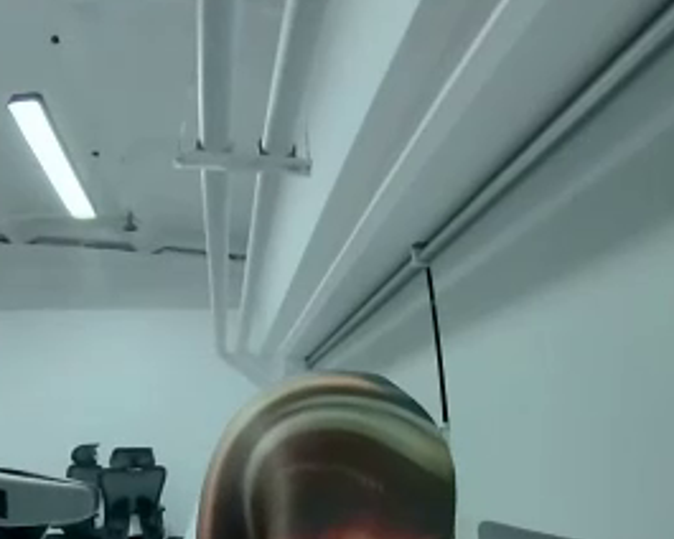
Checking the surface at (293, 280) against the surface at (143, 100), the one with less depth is the surface at (293, 280).
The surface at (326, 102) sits 1.47 m from the camera.
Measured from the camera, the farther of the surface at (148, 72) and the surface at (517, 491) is the surface at (148, 72).
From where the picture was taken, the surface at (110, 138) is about 2.73 m away.
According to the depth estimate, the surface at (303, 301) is 2.36 m from the camera.
